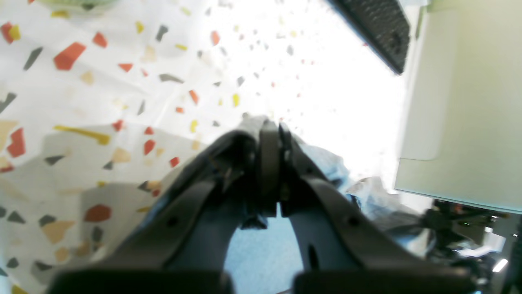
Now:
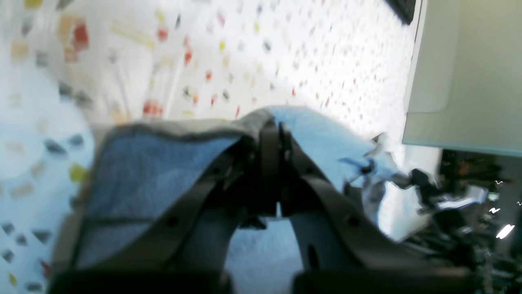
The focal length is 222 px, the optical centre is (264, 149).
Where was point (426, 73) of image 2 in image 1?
[418, 119]
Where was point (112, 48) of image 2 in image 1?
[54, 149]
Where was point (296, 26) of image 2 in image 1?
[280, 92]
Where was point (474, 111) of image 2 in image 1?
[466, 162]
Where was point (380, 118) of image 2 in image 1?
[371, 168]
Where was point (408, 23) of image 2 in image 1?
[399, 74]
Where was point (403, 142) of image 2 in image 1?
[395, 187]
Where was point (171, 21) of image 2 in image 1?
[133, 108]
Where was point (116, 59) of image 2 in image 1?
[58, 161]
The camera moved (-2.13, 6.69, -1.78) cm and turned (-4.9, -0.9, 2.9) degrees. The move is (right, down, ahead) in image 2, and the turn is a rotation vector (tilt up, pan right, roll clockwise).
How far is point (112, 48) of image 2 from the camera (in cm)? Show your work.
Match in image 1: (54, 149)
Lens distortion: small
Corrected for the turn = (54, 149) rotated by (4.9, 0.9, -2.9) degrees = (60, 141)
Disparity in y = 141 - 48 = 93 px
Pixels from centre = 141 - 149 = -8 px
Depth = (focal length · move down - pixels from centre · move ahead) / disparity = (222 · 6.69 - (-8) · (-1.78)) / 93 = (1485.18 - 14.24) / 93 = 1470.94 / 93 = 15.8 cm
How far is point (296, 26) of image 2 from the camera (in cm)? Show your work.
Match in image 1: (280, 92)
Lens distortion: small
Corrected for the turn = (280, 92) rotated by (4.9, 0.9, -2.9) degrees = (281, 70)
Disparity in y = 70 - 26 = 44 px
Pixels from centre = 70 - 149 = -79 px
Depth = (focal length · move down - pixels from centre · move ahead) / disparity = (222 · 6.69 - (-79) · (-1.78)) / 44 = (1485.18 - 140.62) / 44 = 1344.56 / 44 = 30.6 cm
